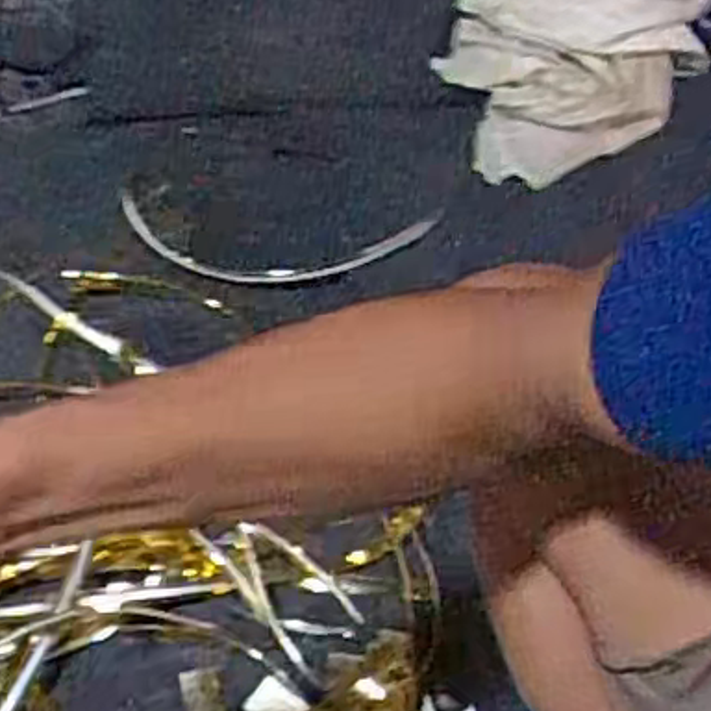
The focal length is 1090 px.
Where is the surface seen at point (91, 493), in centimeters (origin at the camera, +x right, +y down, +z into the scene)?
(-8.9, 4.6, 36.8)

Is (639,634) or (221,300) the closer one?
(639,634)

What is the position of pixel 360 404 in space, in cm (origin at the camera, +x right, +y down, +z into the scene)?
(0.2, 1.8, 40.5)

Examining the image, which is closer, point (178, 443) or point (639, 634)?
point (178, 443)

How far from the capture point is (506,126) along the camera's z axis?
1047 millimetres

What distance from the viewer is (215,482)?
391 mm

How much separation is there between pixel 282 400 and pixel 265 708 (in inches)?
18.58

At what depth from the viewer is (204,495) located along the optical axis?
39.1cm

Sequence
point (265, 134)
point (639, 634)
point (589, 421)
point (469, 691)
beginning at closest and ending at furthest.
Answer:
point (589, 421) < point (639, 634) < point (469, 691) < point (265, 134)

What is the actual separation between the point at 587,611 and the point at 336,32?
868 millimetres

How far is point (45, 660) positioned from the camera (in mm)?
805

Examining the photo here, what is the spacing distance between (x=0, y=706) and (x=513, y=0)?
0.797 meters

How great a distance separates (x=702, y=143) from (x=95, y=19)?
0.694 m

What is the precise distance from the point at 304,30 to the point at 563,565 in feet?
2.716

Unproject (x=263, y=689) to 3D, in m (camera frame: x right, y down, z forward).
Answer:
(-0.067, 0.245, 0.803)

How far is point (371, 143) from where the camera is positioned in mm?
1056

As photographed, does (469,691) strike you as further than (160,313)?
No

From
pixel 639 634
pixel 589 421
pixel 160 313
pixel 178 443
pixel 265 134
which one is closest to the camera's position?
pixel 178 443

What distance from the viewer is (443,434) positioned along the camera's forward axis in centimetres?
41.8

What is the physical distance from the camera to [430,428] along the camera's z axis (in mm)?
416

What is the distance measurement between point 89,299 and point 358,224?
0.275 m

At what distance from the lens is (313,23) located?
119.7 centimetres

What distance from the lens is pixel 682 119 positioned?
1077 mm
